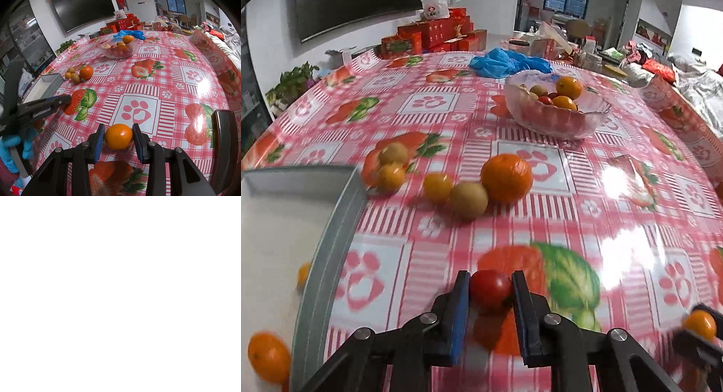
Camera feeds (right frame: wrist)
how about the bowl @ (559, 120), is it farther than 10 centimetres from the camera yes
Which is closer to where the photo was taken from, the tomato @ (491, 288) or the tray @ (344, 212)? The tomato, I think.
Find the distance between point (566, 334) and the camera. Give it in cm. It's 6.2 centimetres away.
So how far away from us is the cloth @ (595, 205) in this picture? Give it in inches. Close to 6.9 inches.
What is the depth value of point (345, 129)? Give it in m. About 0.247 metres from the camera.
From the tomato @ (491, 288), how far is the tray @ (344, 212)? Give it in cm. Roughly 11.0 centimetres in a straight line.
